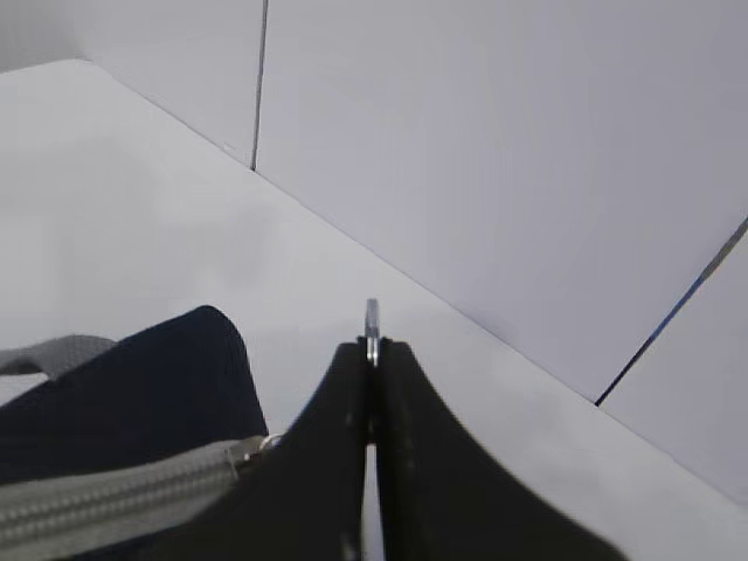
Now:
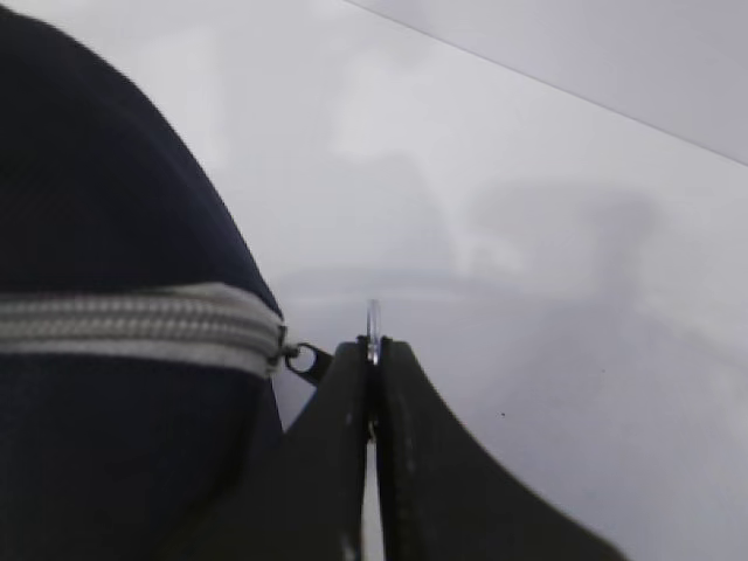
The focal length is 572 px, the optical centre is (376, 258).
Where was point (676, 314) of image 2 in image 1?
hidden
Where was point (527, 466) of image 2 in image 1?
out of view
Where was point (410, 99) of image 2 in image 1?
[321, 293]
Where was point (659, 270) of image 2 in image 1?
hidden
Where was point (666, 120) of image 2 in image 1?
[498, 336]
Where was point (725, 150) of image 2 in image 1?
[534, 363]
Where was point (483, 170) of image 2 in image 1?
hidden
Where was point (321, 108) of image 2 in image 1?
[252, 291]
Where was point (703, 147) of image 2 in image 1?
[521, 359]
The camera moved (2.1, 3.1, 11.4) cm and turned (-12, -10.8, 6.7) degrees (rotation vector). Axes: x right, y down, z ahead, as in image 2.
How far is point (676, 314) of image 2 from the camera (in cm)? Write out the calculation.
Same point in image 1: hidden, so can't triangulate
Depth by eye ~ 27.4 cm
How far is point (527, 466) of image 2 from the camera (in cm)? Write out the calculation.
Same point in image 1: out of view, so can't triangulate
Depth by eye ~ 23.5 cm
